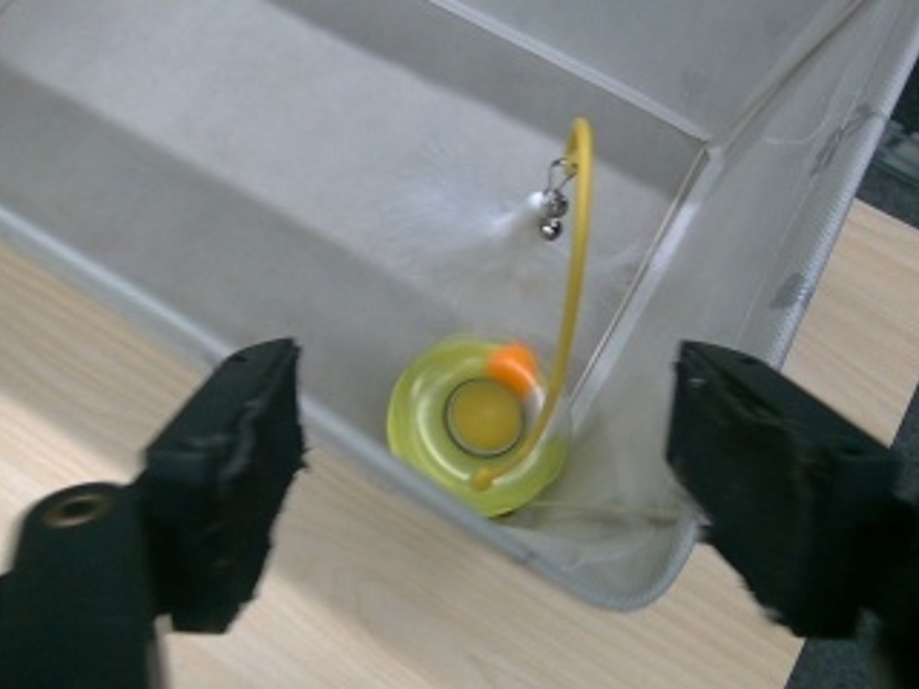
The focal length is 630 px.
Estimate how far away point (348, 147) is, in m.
0.382
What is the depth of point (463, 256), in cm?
36.5
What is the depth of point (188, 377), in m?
0.356
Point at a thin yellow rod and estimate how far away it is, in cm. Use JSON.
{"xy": [486, 475], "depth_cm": 29.2}
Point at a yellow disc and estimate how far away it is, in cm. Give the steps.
Location: (483, 414)
Endpoints: (446, 417), (521, 417)
Span in pixels = 521 - 446 = 75 px
Actual span ≈ 3.6 cm
Distance = focal length * actual span / span in pixels = 630 * 3.6 / 75 = 30.2 cm
